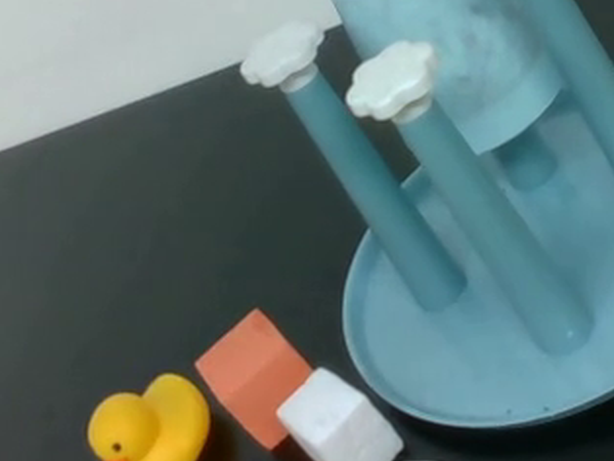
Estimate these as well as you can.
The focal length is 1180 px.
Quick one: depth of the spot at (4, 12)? 0.769 m
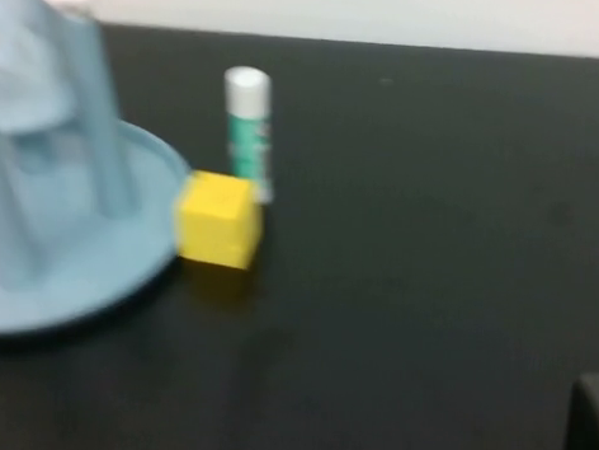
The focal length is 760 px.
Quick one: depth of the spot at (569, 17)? 0.546 m
